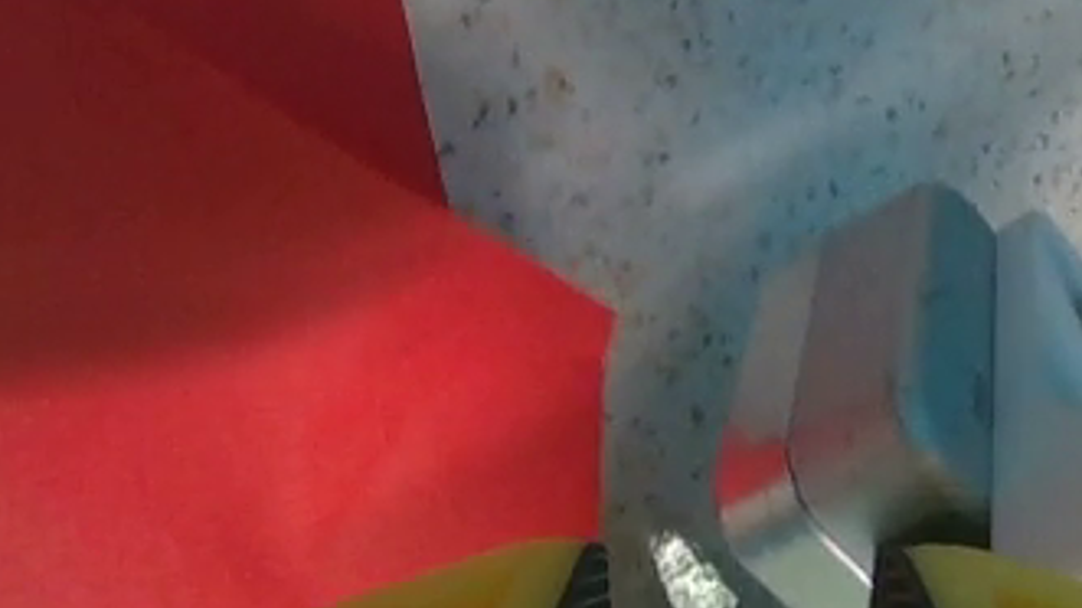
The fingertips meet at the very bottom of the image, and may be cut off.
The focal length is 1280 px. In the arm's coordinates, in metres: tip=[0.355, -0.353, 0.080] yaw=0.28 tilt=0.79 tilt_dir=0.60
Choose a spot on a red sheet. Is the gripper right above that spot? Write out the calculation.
Red sheet: pixel (86, 374)
Spot straight below the gripper: (333, 341)
Error right in the picture ≈ -0.025 m
Error up in the picture ≈ 0.003 m
Picture right, in the arm's axes = (cos(yaw), sin(yaw)) = (cos(0.28), sin(0.28)) = (0.961, 0.276)
Picture up, in the arm's axes = (-sin(yaw), cos(yaw)) = (-0.276, 0.961)
Move = error right × picture right + error up × picture up = -0.025 × (0.961, 0.276) + 0.003 × (-0.276, 0.961) = (-0.025, -0.004) m
New position = tip + move = (0.355, -0.353) + (-0.025, -0.004) = (0.330, -0.357) m
Distance to move = √((-0.025)² + (-0.004)²) = 0.025 m
Lined up (within 0.02 m)? 0.025 ≥ 0.02, so no
